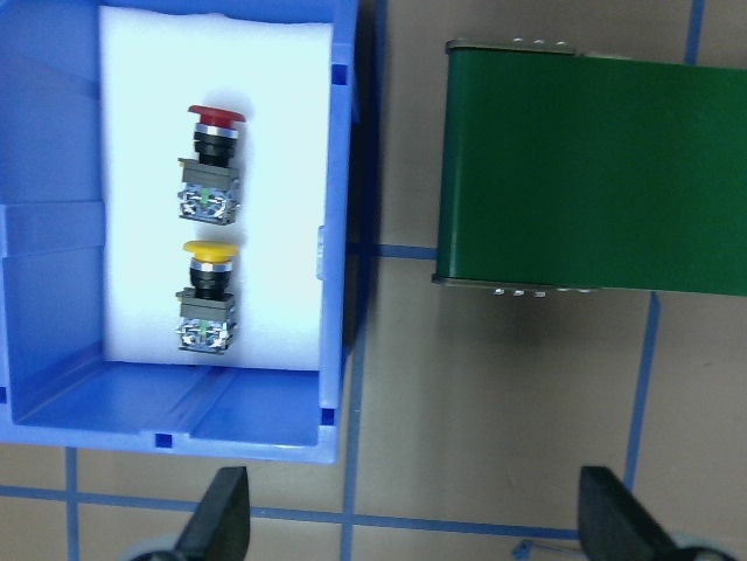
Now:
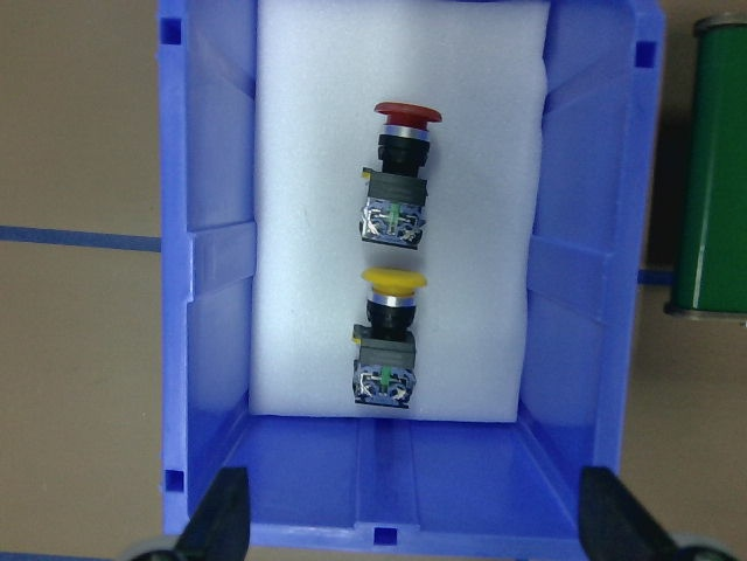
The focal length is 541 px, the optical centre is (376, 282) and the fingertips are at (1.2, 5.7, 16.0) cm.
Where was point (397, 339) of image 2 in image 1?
[213, 298]
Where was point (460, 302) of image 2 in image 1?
[276, 269]
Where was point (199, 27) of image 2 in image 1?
[10, 47]
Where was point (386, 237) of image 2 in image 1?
[200, 215]
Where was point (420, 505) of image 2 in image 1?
[205, 421]
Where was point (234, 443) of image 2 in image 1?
[77, 380]
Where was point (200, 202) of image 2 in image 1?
[19, 182]
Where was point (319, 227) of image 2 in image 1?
[156, 206]
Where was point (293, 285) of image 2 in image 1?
[136, 254]
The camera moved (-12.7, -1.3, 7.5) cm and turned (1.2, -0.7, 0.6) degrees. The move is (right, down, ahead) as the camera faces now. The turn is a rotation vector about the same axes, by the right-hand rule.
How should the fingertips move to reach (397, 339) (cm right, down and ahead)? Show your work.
Match in image 1: (213, 298)
Lens distortion: small
Without the rotation = (213, 298) rotated by (-1.2, 0.7, -0.6) degrees = (220, 311)
Disparity in x = 220 − 397 = -177 px
Pixels from centre = 220 − 376 = -156 px
Depth = (focal length × move right − pixels from centre × move ahead) ÷ disparity = (541 × (-12.7) − (-156) × 7.5) ÷ (-177) = (-6870.7 − (-1170)) ÷ (-177) = -5700.7 ÷ (-177) = 32.2 cm
Right of the camera = (x − centre x) × depth ÷ focal length = (397 − 376) × 32.2 ÷ 541 = 1.2 cm
Down from the camera = (y − centre y) × depth ÷ focal length = (339 − 282) × 32.2 ÷ 541 = 3.4 cm
Offset = (right, down, depth) − fingertips = (1.2, 3.4, 32.2) − (1.2, 5.7, 16.0) = (0.0, -2.3, 16.2) cm
Would the fingertips close on that exact spot? no
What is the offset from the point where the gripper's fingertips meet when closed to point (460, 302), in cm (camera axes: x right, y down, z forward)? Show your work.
Match in image 1: (276, 269)
Lens distortion: small
Without the rotation = (276, 269) rotated by (-1.2, 0.7, -0.6) degrees = (283, 281)
Disparity in x = 283 − 460 = -177 px
Pixels from centre = 283 − 376 = -93 px
Depth = (focal length × move right − pixels from centre × move ahead) ÷ disparity = (541 × (-12.7) − (-93) × 7.5) ÷ (-177) = (-6870.7 − (-697.5)) ÷ (-177) = -6173.2 ÷ (-177) = 34.9 cm
Right of the camera = (x − centre x) × depth ÷ focal length = (460 − 376) × 34.9 ÷ 541 = 5.4 cm
Down from the camera = (y − centre y) × depth ÷ focal length = (302 − 282) × 34.9 ÷ 541 = 1.3 cm
Offset = (right, down, depth) − fingertips = (5.4, 1.3, 34.9) − (1.2, 5.7, 16.0) = (4.2, -4.4, 18.9) cm
Would the fingertips close on that exact spot? no
